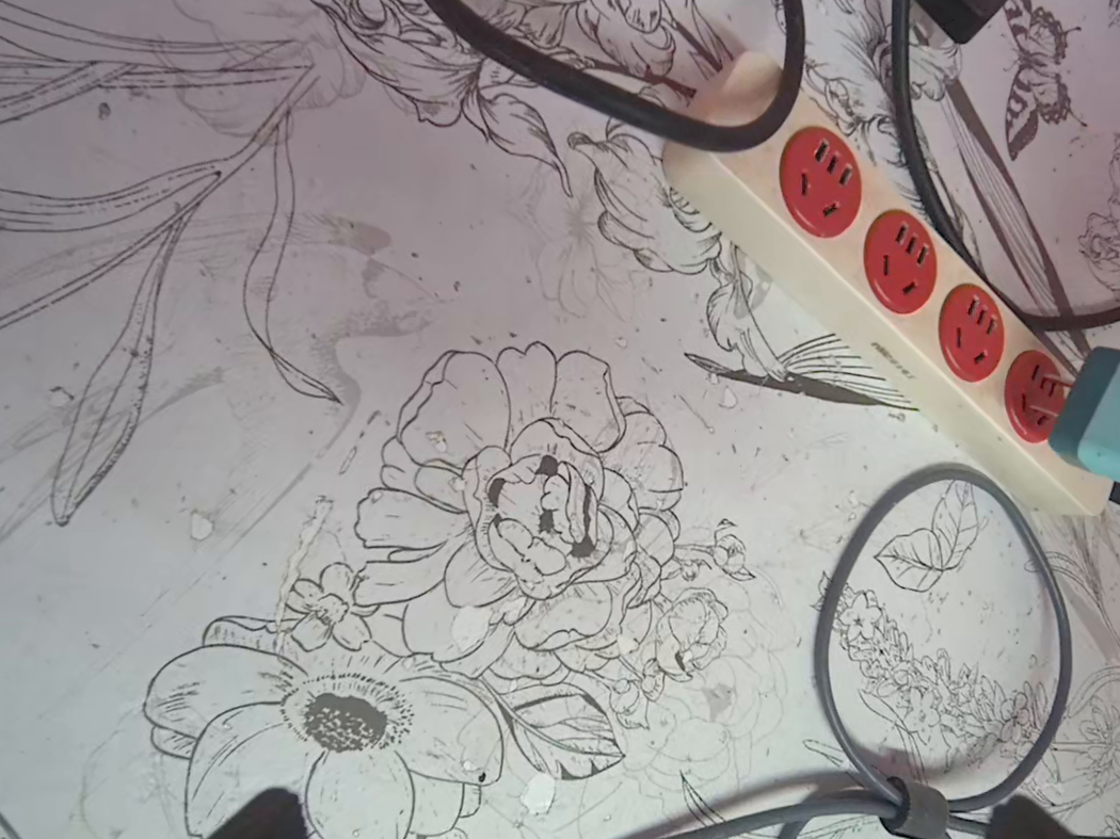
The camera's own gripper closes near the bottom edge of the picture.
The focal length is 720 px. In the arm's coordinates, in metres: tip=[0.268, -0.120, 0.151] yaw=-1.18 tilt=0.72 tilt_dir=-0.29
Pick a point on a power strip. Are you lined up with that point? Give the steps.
Power strip: pixel (795, 198)
Going straight down, the gripper lands at: (431, 636)
Gap right in the picture ≈ 0.114 m
Gap up in the picture ≈ 0.136 m
Picture right, in the arm's axes = (cos(yaw), sin(yaw)) = (cos(-1.18), sin(-1.18)) = (0.381, -0.925)
Picture up, in the arm's axes = (-sin(yaw), cos(yaw)) = (0.925, 0.381)
Move = gap right × picture right + gap up × picture up = 0.114 × (0.381, -0.925) + 0.136 × (0.925, 0.381) = (0.169, -0.054) m
New position = tip + move = (0.268, -0.120) + (0.169, -0.054) = (0.437, -0.174) m
Length of the move = √(0.169² + (-0.054)²) = 0.177 m
Lined up (within 0.02 m)? 0.177 ≥ 0.02, so no
